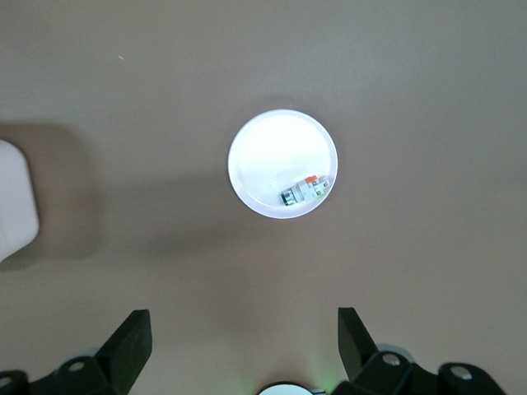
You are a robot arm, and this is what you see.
The in-plane displacement between the gripper axis and the pink plate @ (282, 163) amounts to 4.3 cm to the right and 7.5 cm up.
Only counting the approach direction, the pink plate @ (282, 163) is forward of the fingertip plane by 39.8 cm.
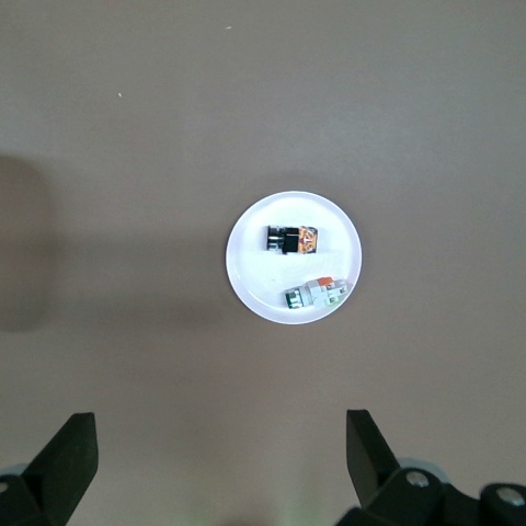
The in-plane displacement between the gripper axis and the orange switch @ (293, 239) amounts to 7.3 cm to the right and 4.6 cm up.
Only counting the approach direction, the small white plate @ (264, 284) is forward of the fingertip plane by 43.9 cm.
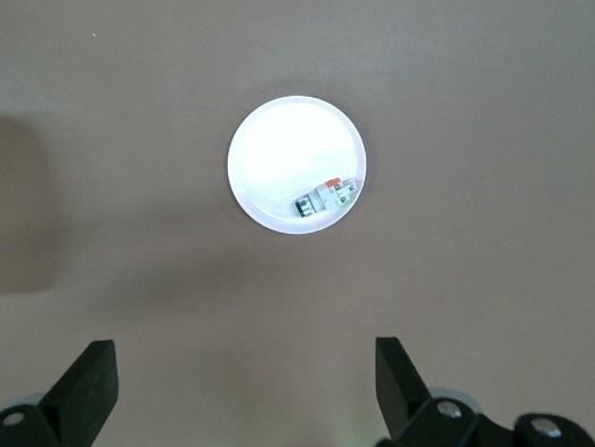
The in-plane displacement between the gripper axis and the pink plate @ (279, 156) amounts to 2.1 cm to the right and 4.9 cm up.
Only counting the approach direction, the pink plate @ (279, 156) is forward of the fingertip plane by 44.4 cm.
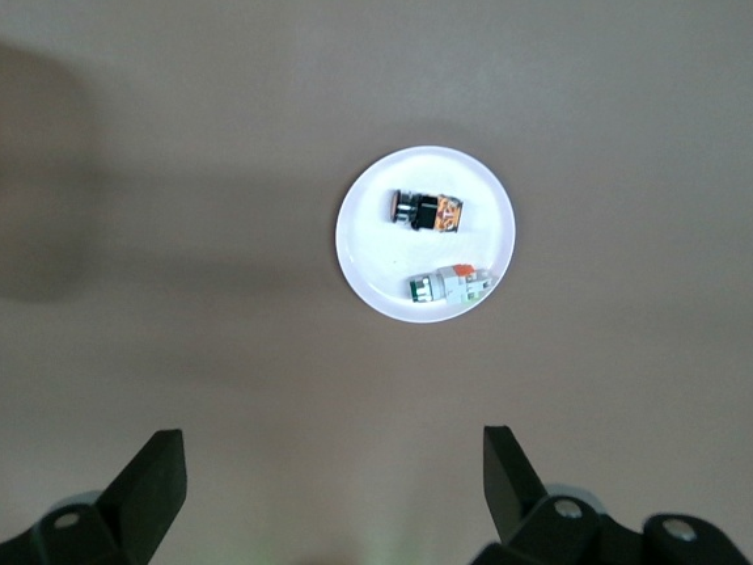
The in-plane displacement between the gripper axis and the white plate @ (372, 252) amounts to 2.0 cm to the right and 1.6 cm up.
Only counting the approach direction, the white plate @ (372, 252) is forward of the fingertip plane by 37.7 cm.
